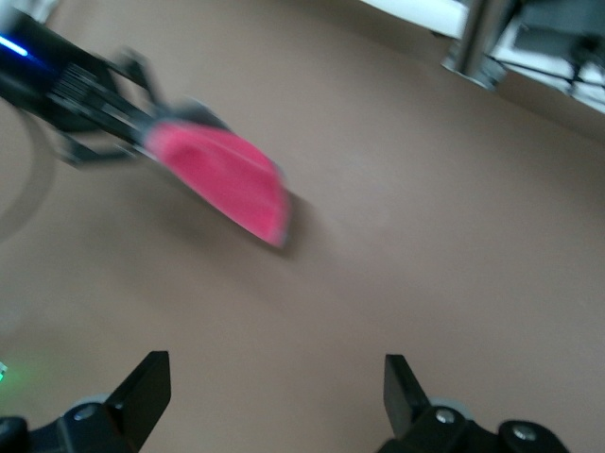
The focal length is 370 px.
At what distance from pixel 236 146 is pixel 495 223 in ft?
1.236

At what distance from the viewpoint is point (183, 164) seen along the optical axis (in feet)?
1.261

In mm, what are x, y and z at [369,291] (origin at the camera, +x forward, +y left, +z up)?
(554, -97, -96)

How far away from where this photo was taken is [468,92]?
1.817ft

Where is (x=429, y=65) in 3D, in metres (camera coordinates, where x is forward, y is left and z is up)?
(0.574, -0.197, 0.257)

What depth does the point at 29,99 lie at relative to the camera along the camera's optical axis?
335mm

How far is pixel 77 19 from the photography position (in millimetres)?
777

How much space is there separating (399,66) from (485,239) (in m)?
0.304

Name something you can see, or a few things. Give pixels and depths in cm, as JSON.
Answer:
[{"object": "towel", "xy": [227, 189], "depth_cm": 41.8}]

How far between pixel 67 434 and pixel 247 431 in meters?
0.549

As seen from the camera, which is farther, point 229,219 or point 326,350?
point 229,219

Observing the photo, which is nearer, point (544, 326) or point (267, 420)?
point (544, 326)

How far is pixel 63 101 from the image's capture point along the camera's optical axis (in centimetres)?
34.3

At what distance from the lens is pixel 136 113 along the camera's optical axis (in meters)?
0.375

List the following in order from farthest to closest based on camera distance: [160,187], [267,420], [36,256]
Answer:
[36,256]
[160,187]
[267,420]

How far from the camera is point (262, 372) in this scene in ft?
1.902

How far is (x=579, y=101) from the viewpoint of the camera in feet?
1.680

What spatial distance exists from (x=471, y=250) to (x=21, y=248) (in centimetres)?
84.4
